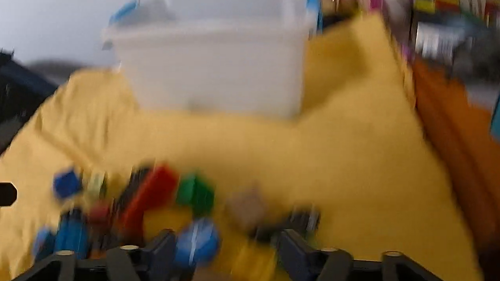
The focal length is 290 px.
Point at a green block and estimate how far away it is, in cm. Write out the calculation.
Pixel: (195, 192)
Endpoints: (179, 183), (212, 208)
Size in pixels = √((212 - 179)² + (208 - 183)²) = 41 px
Real size ≈ 3.9 cm
Depth = focal length × real size / size in pixels = 290 × 3.9 / 41 = 27.6 cm
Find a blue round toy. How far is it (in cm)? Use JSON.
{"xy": [199, 243], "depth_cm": 21.5}
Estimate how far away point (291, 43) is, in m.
0.283
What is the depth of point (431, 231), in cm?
21.9
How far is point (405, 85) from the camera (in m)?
0.370
